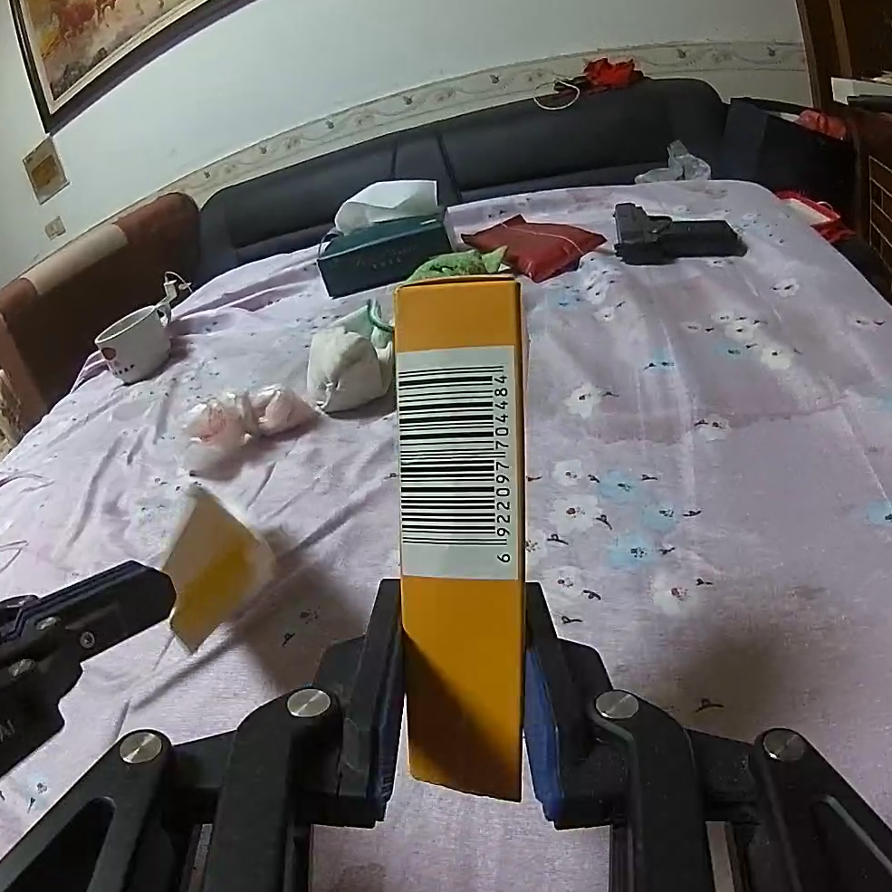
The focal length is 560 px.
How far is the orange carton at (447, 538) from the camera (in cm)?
10.1
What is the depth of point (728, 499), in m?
0.227
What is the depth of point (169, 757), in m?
0.064
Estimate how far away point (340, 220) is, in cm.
59.4
